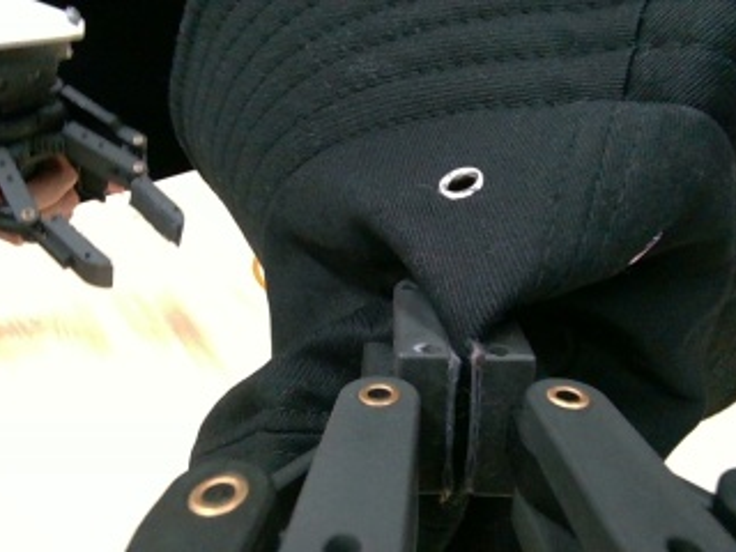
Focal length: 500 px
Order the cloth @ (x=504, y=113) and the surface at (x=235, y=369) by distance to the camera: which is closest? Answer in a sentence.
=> The cloth @ (x=504, y=113) is closer to the camera.
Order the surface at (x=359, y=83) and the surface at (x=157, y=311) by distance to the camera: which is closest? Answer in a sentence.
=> The surface at (x=359, y=83) is closer to the camera.
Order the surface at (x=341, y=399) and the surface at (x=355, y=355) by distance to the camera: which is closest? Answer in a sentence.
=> The surface at (x=341, y=399) is closer to the camera.
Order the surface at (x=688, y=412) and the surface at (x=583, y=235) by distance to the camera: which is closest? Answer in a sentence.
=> The surface at (x=583, y=235) is closer to the camera.
